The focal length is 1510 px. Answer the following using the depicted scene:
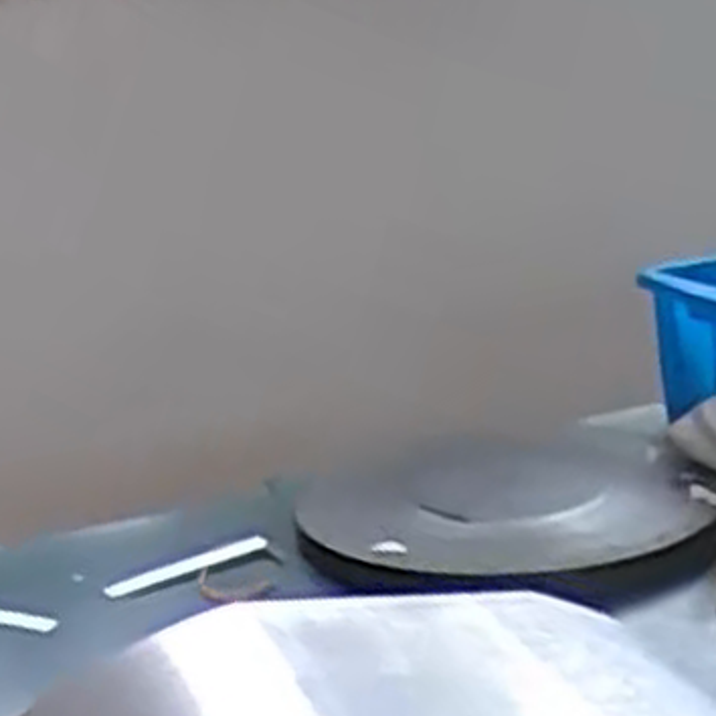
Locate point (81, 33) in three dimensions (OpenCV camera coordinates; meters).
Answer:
(-0.204, -0.240, 1.094)

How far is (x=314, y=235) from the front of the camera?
3.932 ft

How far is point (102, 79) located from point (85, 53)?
0.024m

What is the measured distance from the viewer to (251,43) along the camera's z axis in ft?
3.786

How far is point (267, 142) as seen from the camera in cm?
118.3

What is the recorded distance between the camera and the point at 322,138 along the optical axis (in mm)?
1208

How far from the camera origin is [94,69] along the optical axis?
110.5 cm

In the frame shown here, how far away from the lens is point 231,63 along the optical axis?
1138 millimetres

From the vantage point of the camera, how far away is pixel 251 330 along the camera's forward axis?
126.2 centimetres

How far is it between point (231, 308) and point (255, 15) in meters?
0.242

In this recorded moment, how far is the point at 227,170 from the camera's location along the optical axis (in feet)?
3.898

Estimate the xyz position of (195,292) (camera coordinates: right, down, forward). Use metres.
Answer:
(-0.131, -0.053, 1.212)

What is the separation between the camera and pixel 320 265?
1.190m

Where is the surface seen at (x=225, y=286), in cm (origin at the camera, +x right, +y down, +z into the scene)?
(-11.0, -5.9, 125.0)
